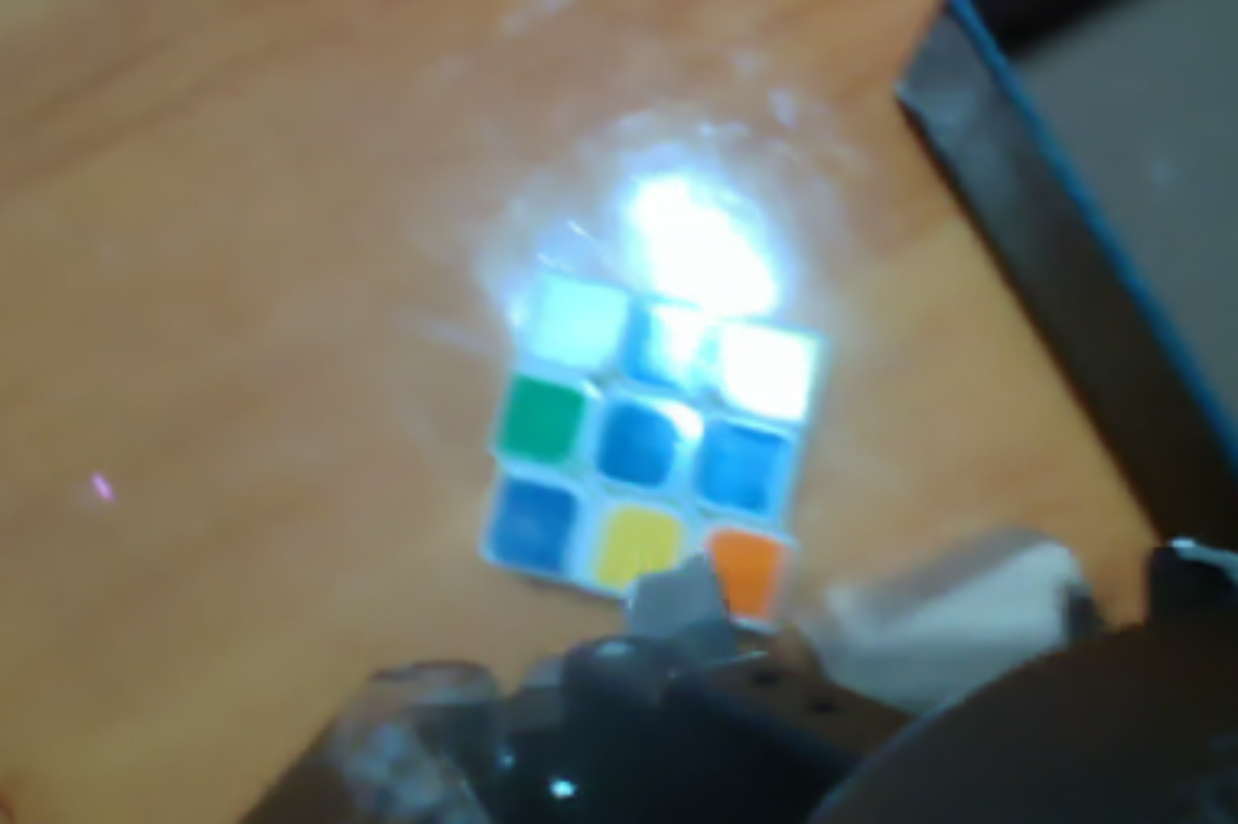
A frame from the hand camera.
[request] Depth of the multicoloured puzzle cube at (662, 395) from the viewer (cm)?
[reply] 26.9
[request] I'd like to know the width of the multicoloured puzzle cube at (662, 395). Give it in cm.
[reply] 5.5
